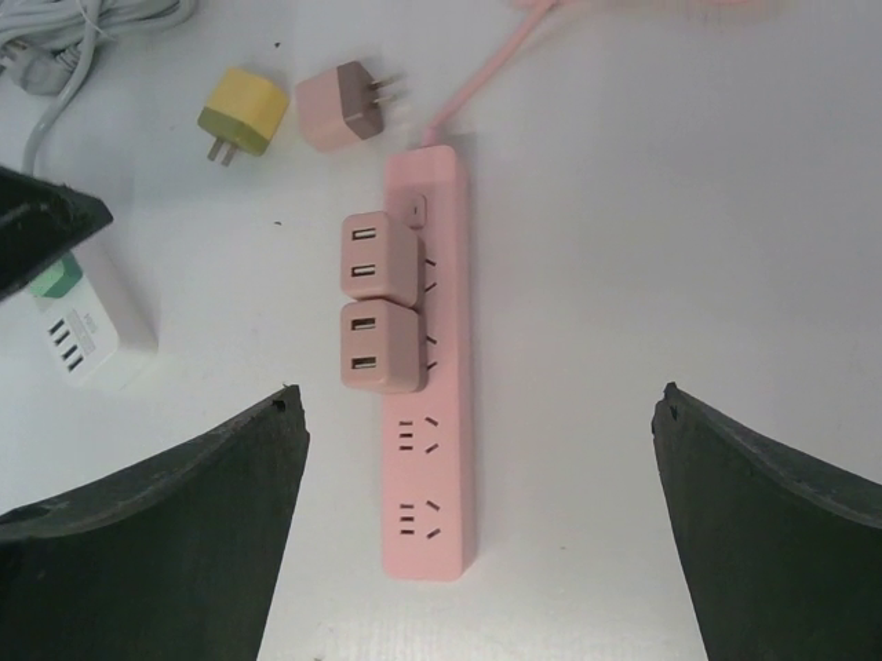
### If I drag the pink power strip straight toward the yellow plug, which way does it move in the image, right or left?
left

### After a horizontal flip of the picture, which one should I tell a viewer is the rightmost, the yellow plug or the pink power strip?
the yellow plug

